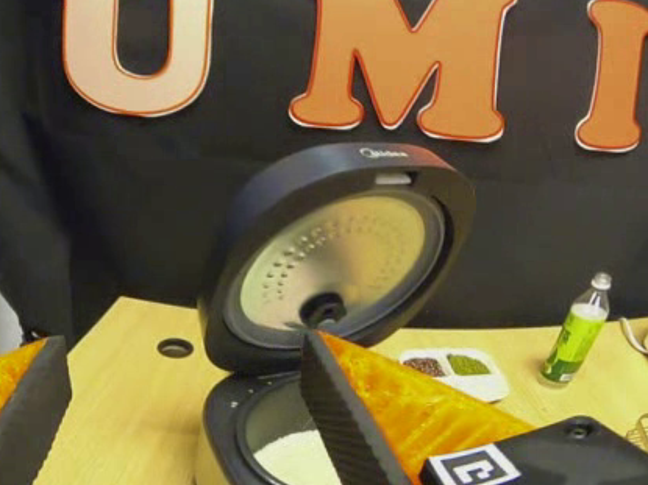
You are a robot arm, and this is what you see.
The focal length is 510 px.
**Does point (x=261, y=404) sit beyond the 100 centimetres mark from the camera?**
no

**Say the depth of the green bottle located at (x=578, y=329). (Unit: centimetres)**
65.7

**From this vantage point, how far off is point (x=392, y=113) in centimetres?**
75.7

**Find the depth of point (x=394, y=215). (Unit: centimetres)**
39.6

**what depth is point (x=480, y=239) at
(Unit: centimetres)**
86.4

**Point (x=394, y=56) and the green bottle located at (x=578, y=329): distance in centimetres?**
54.4

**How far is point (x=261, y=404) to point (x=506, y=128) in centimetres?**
62.8

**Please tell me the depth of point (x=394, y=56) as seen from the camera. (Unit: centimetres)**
71.8

